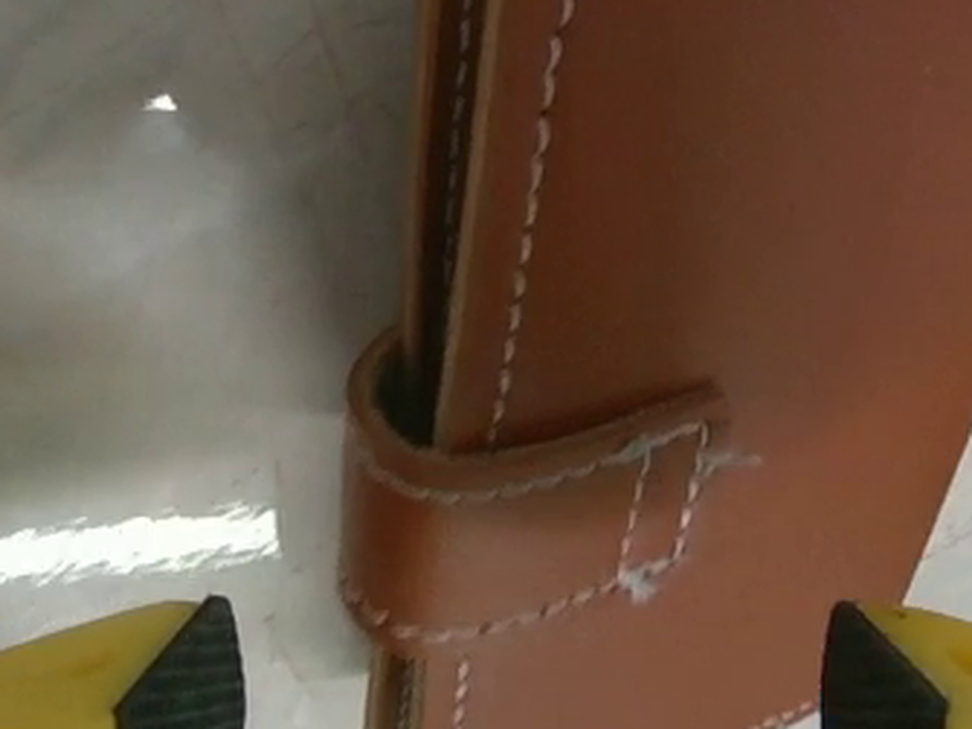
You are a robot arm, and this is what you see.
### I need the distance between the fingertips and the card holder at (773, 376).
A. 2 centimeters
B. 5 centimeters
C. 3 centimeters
C. 3 centimeters

